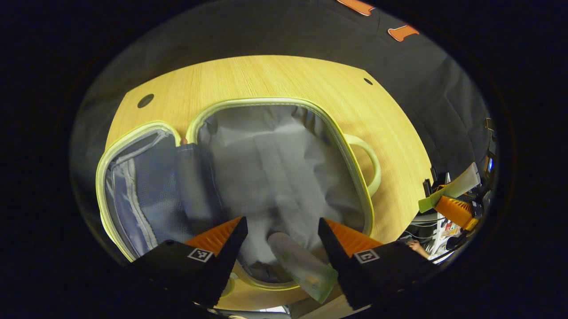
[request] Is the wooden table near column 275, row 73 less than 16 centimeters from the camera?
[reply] Nope.
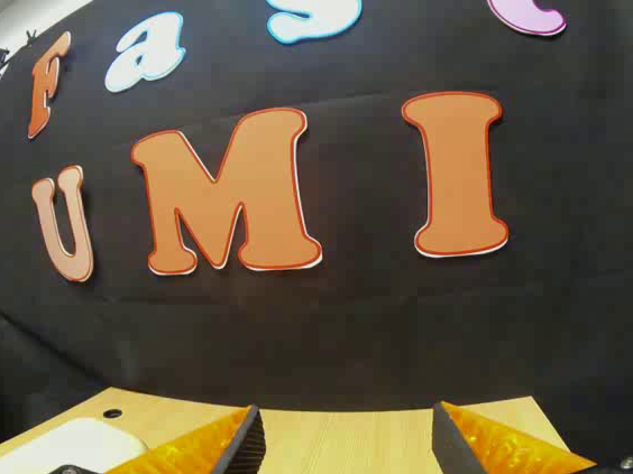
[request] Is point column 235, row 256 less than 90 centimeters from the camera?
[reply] Yep.
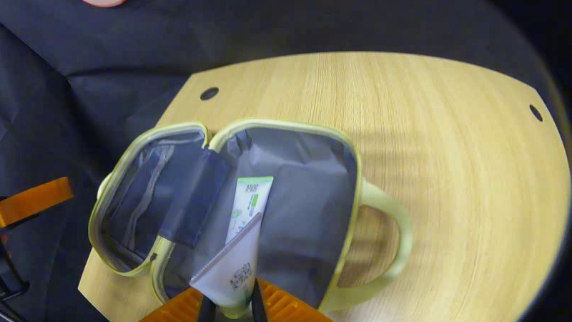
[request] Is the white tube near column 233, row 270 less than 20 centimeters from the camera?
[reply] Yep.
